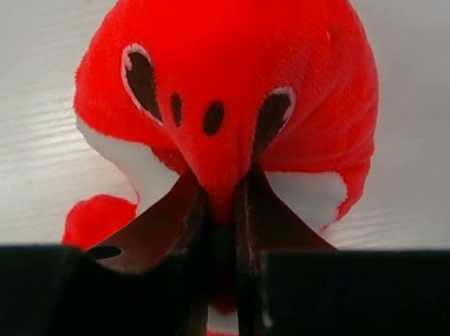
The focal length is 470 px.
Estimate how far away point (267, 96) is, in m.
0.114
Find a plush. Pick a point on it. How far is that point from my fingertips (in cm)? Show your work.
Where the fingertips would meet: pixel (226, 164), depth ~ 14.9 cm
Plush: pixel (232, 64), depth ~ 11.3 cm
Forward = object depth - fingertip depth = 11.3 - 14.9 = -3.6 cm
Right of the fingertips ~ 0.2 cm
Down from the fingertips ~ -2.9 cm
Total distance = sqrt(forward**2 + right**2 + down**2) = sqrt((-3.6)**2 + 0.2**2 + (-2.9)**2) = 4.6 cm
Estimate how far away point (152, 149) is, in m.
0.144
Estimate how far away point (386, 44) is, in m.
0.230
